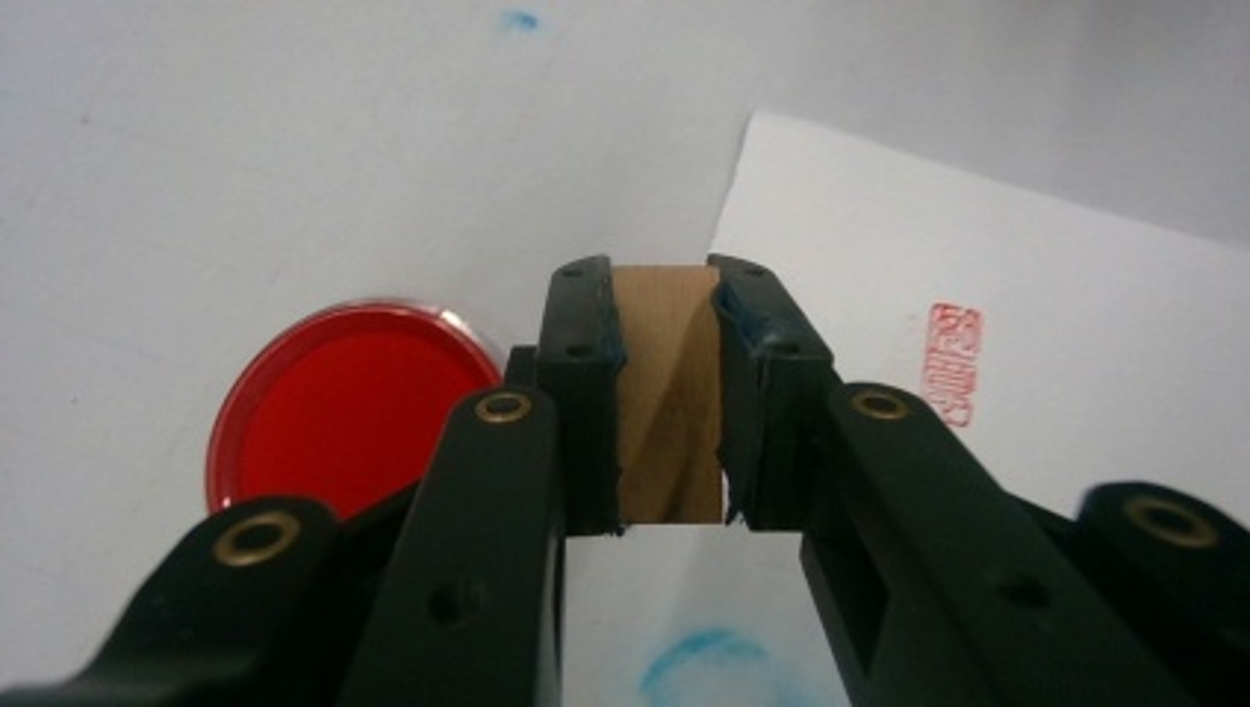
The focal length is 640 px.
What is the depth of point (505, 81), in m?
0.193
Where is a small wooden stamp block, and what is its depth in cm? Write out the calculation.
Position in the image: (670, 393)
Endpoints: (666, 265), (670, 522)
Apparent size = √((670 − 666)² + (522 − 265)²) = 257 px
True size ≈ 3.9 cm
Depth = focal length × true size ÷ apparent size = 640 × 3.9 ÷ 257 = 9.7 cm
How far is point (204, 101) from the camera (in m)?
0.196
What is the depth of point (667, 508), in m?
0.096
